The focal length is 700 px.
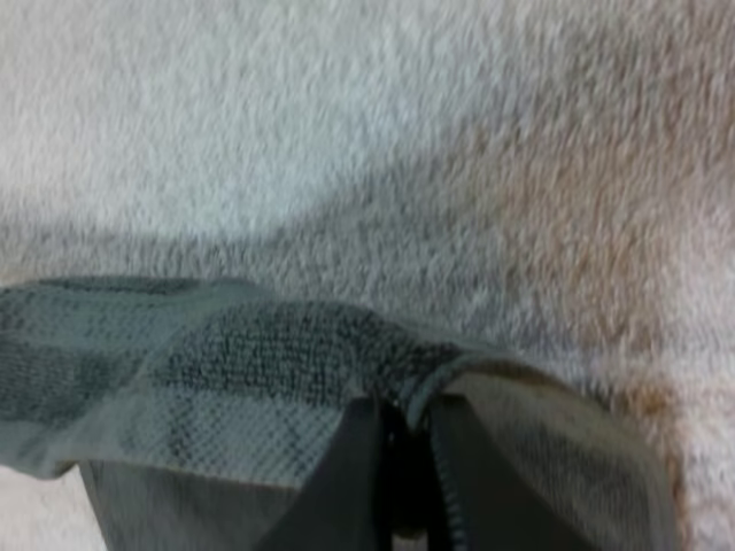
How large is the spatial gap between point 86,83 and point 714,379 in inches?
10.83

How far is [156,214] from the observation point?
309 millimetres

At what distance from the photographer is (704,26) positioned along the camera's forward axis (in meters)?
0.189

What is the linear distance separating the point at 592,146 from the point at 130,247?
0.211m

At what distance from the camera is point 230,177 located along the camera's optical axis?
0.284 m

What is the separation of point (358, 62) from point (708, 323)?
141 mm

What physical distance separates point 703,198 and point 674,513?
10.1 centimetres

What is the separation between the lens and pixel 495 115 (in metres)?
0.223

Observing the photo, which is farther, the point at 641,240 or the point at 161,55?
the point at 161,55

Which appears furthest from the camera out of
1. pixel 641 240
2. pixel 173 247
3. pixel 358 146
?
pixel 173 247

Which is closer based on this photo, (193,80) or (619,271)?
(619,271)

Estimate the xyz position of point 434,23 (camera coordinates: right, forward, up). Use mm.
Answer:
(19, 226, 85)

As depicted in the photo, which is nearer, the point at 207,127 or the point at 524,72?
the point at 524,72

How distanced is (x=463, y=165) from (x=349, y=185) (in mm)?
45

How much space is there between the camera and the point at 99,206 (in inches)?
12.84

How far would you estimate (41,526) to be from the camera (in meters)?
0.421

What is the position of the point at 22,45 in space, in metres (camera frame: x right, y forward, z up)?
(-0.163, 0.324, 0.111)

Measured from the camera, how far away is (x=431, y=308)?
252 mm

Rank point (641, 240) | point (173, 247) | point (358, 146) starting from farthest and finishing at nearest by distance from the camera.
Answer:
point (173, 247) > point (358, 146) > point (641, 240)

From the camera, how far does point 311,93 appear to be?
0.255 m

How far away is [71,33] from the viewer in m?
0.307

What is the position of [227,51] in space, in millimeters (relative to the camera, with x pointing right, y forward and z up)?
(-56, 269, 90)

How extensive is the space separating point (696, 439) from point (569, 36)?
0.128 m
